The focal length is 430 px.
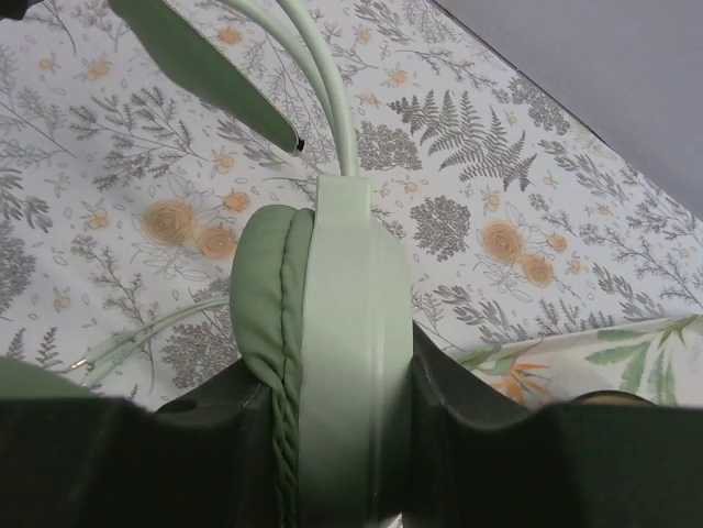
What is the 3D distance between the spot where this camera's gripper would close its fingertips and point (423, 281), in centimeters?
22.9

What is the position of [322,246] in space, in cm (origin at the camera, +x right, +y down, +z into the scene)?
(-0.7, -0.6, 11.0)

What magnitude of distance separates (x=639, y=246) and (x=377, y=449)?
440 mm

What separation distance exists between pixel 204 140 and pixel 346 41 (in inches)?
7.11

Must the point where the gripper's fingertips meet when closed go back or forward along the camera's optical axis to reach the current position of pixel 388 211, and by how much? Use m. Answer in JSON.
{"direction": "forward", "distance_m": 0.233}

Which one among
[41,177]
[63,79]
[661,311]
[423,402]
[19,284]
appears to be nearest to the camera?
[423,402]

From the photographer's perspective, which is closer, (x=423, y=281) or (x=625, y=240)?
(x=423, y=281)

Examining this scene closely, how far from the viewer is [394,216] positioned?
0.38m

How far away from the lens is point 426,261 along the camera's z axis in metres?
0.38

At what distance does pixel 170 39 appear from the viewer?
147 mm

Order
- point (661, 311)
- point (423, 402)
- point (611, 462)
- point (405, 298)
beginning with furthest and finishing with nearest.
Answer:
point (661, 311) > point (405, 298) > point (423, 402) > point (611, 462)

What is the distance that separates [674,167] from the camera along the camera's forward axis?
0.45m

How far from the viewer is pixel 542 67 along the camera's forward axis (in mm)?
468

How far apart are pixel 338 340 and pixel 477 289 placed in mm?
302

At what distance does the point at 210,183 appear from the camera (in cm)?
35.9

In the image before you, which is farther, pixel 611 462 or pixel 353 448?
pixel 353 448

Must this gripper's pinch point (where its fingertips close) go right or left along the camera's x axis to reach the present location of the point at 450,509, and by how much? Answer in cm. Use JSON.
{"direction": "right", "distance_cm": 1.8}

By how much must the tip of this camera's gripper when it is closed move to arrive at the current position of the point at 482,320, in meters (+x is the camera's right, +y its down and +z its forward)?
(0.113, 0.025, 0.219)

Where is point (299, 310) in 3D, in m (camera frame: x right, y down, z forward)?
(-0.012, 0.010, 0.099)

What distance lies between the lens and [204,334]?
1.056 feet

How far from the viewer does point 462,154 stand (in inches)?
16.43

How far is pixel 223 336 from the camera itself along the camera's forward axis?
325 mm

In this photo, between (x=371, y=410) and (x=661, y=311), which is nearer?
(x=371, y=410)

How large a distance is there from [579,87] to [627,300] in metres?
0.23

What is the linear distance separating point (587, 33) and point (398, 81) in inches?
7.45

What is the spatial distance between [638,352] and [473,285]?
6.40 inches

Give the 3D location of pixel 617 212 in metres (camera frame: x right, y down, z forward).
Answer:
(0.269, -0.057, 0.433)
